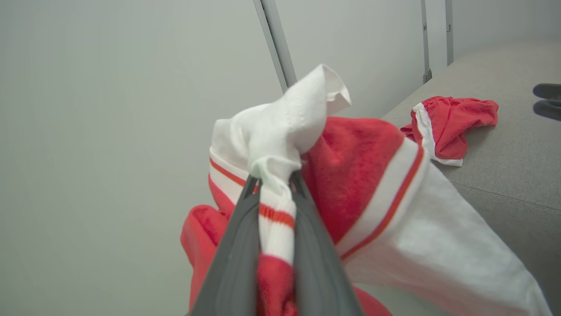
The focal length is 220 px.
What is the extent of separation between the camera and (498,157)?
0.362m

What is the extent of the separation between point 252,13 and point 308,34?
0.225 m

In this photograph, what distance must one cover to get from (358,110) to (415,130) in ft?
1.850

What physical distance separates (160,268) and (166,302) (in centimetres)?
11.3

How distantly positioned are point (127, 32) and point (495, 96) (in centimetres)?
88.1

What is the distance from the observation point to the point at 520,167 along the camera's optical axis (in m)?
0.330

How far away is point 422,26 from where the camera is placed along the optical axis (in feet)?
4.092

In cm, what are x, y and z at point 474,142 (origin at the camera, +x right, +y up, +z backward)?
(38.4, 1.8, -41.1)

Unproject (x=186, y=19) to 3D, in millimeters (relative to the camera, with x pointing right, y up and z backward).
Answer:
(-229, 319, -506)

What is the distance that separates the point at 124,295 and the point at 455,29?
5.640 ft

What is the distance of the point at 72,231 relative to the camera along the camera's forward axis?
43.4cm

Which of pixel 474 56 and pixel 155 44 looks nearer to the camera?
pixel 155 44

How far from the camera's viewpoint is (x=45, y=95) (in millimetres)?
379

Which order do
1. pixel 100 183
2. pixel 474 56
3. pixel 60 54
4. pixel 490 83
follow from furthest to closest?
pixel 474 56 > pixel 490 83 > pixel 100 183 > pixel 60 54

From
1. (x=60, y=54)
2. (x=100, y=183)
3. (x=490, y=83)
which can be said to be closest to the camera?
(x=60, y=54)

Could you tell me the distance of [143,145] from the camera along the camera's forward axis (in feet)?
1.622

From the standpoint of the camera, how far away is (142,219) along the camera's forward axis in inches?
20.36

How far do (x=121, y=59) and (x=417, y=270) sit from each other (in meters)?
0.590

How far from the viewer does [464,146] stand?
1.262ft

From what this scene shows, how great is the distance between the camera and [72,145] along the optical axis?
0.415 meters

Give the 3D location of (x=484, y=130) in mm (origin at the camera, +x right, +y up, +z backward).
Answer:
(417, 42, -422)

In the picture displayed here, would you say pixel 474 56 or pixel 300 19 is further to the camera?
pixel 474 56
